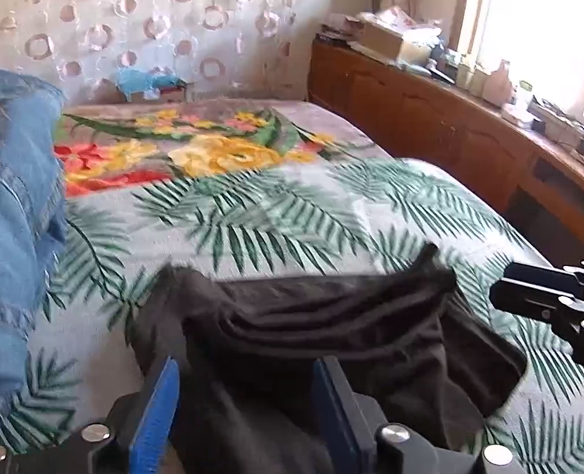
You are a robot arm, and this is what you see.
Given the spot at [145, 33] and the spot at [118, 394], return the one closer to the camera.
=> spot at [118, 394]
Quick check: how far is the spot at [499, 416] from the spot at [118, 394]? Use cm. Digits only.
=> 23.2
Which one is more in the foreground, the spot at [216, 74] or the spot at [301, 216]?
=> spot at [301, 216]
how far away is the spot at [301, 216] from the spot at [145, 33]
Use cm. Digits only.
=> 176.5
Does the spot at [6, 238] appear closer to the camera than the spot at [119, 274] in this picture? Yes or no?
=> yes
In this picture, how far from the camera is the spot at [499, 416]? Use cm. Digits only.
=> 18.5
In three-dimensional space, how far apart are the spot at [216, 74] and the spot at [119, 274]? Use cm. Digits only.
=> 187.8
